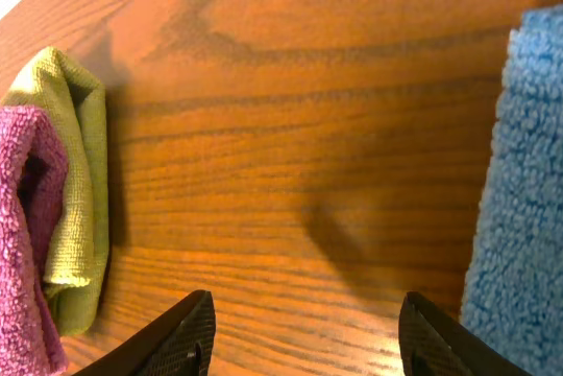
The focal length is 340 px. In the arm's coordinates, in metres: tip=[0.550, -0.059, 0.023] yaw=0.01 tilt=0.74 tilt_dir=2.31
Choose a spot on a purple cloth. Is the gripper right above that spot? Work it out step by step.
Purple cloth: at (15, 348)
Going straight down, the gripper lands at: (343, 289)
Gap right in the picture ~ -0.147 m
Gap up in the picture ~ -0.038 m
Picture right, in the arm's axes = (cos(yaw), sin(yaw)) = (cos(0.01), sin(0.01)) = (1.000, 0.010)
Picture up, in the arm's axes = (-sin(yaw), cos(yaw)) = (-0.010, 1.000)
Move = gap right * picture right + gap up * picture up = -0.147 * (1.000, 0.010) + (-0.038) * (-0.010, 1.000) = (-0.147, -0.039) m
Goal = tip + move = (0.550, -0.059) + (-0.147, -0.039) = (0.403, -0.098) m
Distance to move = sqrt((-0.147)**2 + (-0.039)**2) = 0.152 m
Lined up (within 0.02 m)? 0.152 >= 0.02, so no
